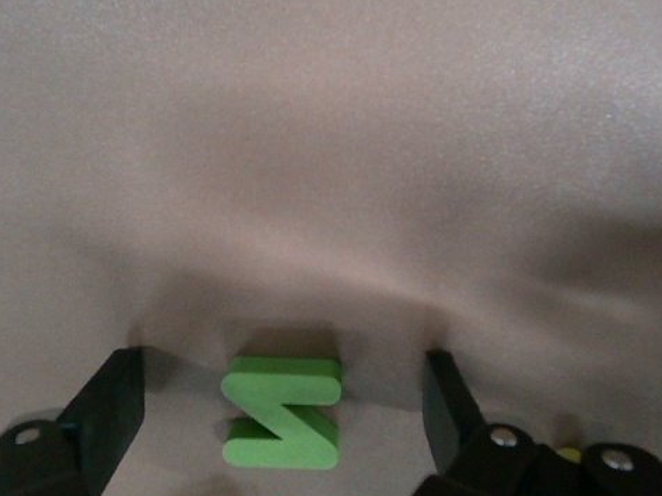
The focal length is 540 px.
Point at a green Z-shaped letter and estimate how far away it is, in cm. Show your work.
Position in the image: (286, 435)
Opposite edges: (279, 466), (282, 357)
Apparent size = √((282 - 279)² + (466 - 357)²) = 109 px
Physical size ≈ 3.1 cm
Depth = focal length · physical size / apparent size = 540 · 3.1 / 109 = 15.4 cm
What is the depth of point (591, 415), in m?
0.152
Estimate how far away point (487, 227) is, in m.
0.139
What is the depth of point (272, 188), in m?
0.137
